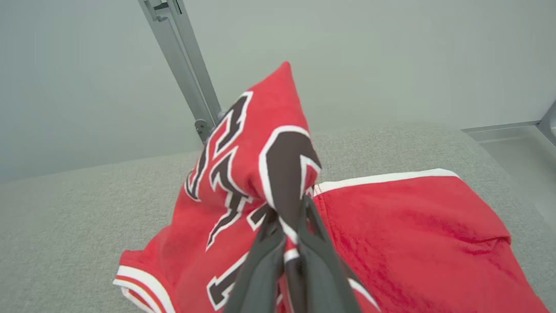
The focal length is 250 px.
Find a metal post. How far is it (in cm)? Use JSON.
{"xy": [180, 66], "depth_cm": 55.1}
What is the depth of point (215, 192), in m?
0.12
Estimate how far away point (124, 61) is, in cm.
52.9
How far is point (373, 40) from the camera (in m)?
0.54
